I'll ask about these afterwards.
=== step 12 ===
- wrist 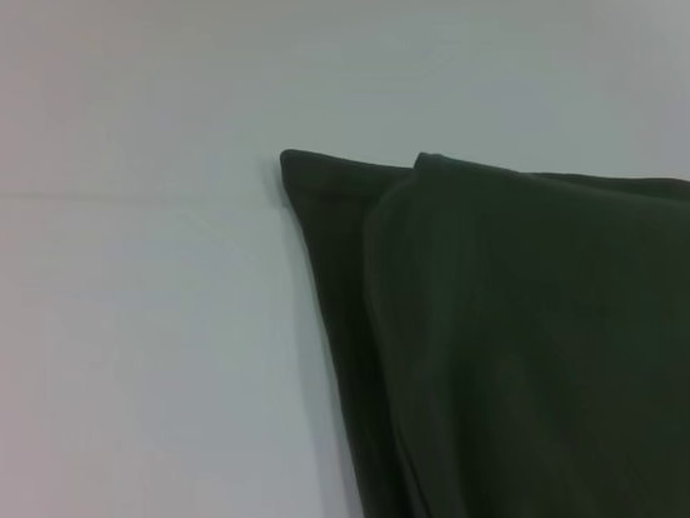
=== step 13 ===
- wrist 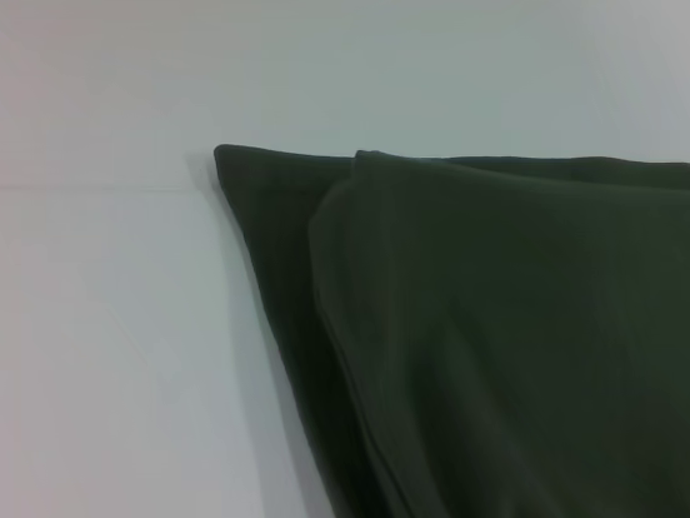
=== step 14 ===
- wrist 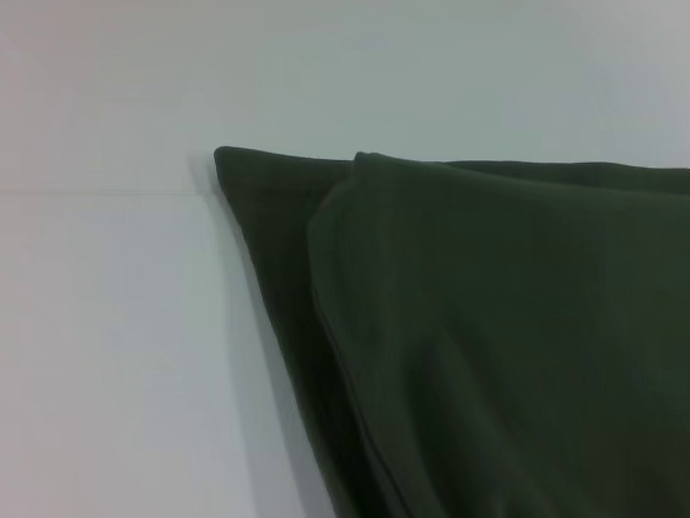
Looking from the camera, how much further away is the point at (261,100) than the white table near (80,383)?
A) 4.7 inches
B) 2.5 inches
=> A) 4.7 inches
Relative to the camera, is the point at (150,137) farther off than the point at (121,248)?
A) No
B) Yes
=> B) Yes
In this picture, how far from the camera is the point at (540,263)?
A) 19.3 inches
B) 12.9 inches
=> B) 12.9 inches
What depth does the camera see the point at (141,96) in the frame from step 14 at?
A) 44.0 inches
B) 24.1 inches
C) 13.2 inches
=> C) 13.2 inches
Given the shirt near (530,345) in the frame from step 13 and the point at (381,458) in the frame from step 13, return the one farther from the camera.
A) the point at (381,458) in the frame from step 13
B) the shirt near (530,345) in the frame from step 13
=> B) the shirt near (530,345) in the frame from step 13
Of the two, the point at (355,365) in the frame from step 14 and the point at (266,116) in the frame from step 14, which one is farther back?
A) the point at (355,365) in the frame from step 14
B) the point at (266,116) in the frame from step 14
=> B) the point at (266,116) in the frame from step 14
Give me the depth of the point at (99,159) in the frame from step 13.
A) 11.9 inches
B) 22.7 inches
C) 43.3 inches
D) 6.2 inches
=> A) 11.9 inches
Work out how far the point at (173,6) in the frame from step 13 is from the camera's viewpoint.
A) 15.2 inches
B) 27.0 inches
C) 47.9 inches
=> A) 15.2 inches
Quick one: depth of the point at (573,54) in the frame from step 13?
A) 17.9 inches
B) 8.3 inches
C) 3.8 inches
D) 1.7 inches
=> A) 17.9 inches
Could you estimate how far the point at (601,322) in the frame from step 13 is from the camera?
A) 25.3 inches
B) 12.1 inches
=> B) 12.1 inches
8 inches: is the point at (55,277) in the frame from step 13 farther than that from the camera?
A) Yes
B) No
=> A) Yes
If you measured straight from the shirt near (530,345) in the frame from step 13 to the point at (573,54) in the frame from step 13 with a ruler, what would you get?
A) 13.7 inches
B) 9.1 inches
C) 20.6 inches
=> B) 9.1 inches
